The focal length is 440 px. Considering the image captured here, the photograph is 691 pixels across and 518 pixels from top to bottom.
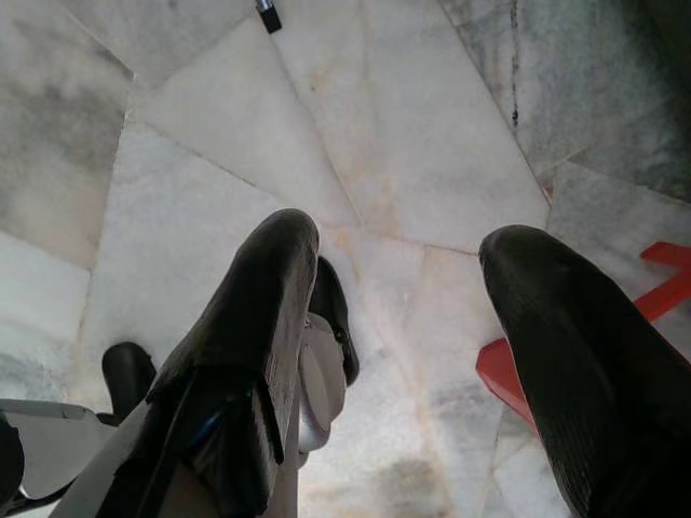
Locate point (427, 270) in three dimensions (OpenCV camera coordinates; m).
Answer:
(0.119, 0.025, 0.636)

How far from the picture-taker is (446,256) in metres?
0.634

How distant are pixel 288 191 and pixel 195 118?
0.171m

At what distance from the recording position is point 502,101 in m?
0.623

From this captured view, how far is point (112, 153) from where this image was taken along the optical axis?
63.0 cm

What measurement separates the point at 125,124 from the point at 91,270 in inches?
8.62

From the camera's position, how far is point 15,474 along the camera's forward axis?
333 mm

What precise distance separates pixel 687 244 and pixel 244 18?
71.5 centimetres

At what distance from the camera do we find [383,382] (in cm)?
64.7

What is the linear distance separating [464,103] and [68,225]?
603 millimetres

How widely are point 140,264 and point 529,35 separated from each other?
65.2cm

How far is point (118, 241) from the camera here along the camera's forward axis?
0.635m

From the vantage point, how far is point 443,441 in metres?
0.650

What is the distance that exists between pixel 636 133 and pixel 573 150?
0.093 metres

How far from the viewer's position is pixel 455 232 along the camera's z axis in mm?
632

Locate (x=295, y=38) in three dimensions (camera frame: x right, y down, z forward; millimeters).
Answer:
(-72, -308, 622)

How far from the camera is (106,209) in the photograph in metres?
0.633

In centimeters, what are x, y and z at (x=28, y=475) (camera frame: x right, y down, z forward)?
(-25.3, 17.8, 34.7)
